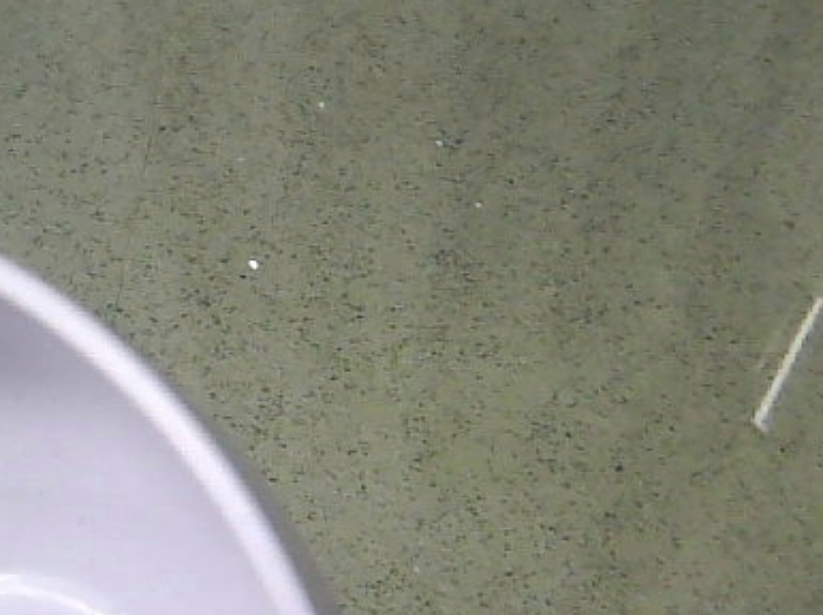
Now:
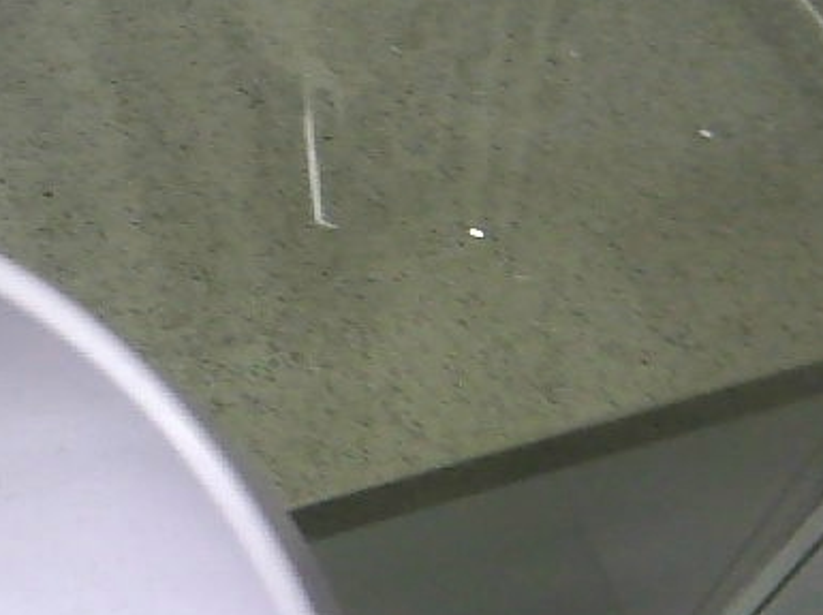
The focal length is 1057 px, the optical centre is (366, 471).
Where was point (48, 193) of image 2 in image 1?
[622, 474]
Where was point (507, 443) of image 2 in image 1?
out of view
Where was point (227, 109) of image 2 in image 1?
out of view
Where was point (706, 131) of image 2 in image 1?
out of view
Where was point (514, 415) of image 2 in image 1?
out of view
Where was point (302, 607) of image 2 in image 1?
moved
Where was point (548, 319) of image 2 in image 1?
out of view
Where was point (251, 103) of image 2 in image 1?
out of view
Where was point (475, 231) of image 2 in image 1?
out of view
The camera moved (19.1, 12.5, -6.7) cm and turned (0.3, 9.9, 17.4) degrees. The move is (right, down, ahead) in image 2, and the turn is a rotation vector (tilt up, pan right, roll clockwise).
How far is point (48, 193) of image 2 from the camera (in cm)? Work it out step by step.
Match in image 1: (622, 474)
Lens distortion: small
With the camera's turn undone = (622, 474) rotated by (-0.3, -9.9, -17.4) degrees = (428, 432)
Shift in x = 428 - 48 = 380 px
Pixels from centre = 428 - 366 = 62 px
Depth = (focal length * move right - pixels from centre * move ahead) / shift = (1057 * 19.1 - 62 * (-6.7)) / 380 = (20188.7 - (-415.4)) / 380 = 20604.1 / 380 = 54.2 cm
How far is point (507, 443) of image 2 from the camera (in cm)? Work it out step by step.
Match in image 1: out of view, so can't triangulate
Depth by eye: about 46.6 cm
